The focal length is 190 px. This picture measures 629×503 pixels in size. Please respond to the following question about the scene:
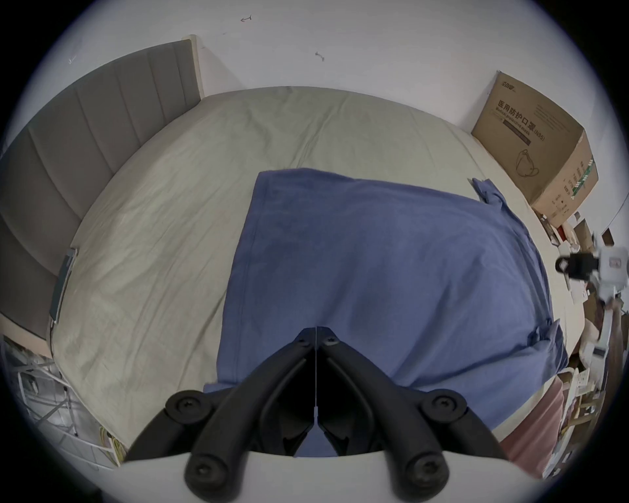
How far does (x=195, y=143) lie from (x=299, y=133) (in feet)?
0.799

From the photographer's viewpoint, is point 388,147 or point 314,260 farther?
point 388,147

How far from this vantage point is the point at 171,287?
167 mm

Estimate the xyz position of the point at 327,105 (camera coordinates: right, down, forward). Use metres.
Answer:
(0.039, -0.465, 0.472)

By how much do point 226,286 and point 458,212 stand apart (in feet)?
1.234

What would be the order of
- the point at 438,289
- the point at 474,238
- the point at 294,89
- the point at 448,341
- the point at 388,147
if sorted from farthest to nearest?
the point at 294,89
the point at 388,147
the point at 474,238
the point at 438,289
the point at 448,341

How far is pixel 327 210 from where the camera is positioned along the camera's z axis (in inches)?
9.21

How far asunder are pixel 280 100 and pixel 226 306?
0.650m

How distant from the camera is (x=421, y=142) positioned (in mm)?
400

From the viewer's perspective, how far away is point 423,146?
389mm

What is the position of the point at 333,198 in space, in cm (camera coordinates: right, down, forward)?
(2.5, -7.3, 24.7)

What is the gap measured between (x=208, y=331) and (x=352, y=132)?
45.9 centimetres

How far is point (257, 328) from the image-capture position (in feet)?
0.510

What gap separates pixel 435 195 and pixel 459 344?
0.823ft

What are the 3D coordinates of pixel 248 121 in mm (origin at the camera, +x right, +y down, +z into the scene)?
(-167, -330, 378)

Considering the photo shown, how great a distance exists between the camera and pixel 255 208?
229mm

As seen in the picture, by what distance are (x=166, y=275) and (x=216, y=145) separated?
288 millimetres

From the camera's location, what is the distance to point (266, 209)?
9.01 inches

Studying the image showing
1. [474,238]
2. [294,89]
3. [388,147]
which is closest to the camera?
[474,238]

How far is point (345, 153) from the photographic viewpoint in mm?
314

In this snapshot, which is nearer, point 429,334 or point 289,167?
point 429,334

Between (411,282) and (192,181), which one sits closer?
(411,282)

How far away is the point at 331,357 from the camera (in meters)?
0.075
